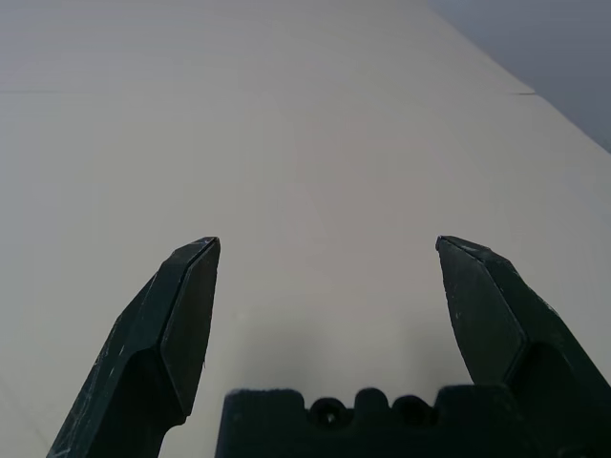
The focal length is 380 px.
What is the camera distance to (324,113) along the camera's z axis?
0.374m

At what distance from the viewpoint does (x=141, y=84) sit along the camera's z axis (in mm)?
419

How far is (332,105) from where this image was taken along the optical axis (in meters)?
0.388

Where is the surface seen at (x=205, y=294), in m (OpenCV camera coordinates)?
(-0.026, 0.019, 0.105)

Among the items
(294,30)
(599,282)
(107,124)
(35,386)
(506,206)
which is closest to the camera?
(35,386)

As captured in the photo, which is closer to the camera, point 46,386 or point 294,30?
point 46,386

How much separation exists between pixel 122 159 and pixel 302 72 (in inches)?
9.86

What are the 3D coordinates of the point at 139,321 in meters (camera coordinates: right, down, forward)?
(-0.034, 0.020, 0.079)

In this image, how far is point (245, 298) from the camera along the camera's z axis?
0.201 m

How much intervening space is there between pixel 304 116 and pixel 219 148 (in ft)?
0.316

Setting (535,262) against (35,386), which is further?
(535,262)

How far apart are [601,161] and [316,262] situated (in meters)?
0.279

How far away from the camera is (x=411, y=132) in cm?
34.8

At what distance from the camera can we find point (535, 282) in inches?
8.45

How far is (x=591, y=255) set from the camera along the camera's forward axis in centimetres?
23.2

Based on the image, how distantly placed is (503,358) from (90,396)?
3.22 inches

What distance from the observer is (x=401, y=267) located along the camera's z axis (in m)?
0.220

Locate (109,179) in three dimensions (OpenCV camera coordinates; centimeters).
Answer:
(-14.3, -3.5, 28.1)

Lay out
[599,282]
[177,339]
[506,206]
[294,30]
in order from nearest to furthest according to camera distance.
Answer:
1. [177,339]
2. [599,282]
3. [506,206]
4. [294,30]

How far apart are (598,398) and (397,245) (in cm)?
17.2

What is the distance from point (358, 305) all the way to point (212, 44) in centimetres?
47.5

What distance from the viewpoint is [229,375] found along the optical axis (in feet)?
0.552

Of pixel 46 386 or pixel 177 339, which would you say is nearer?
pixel 177 339
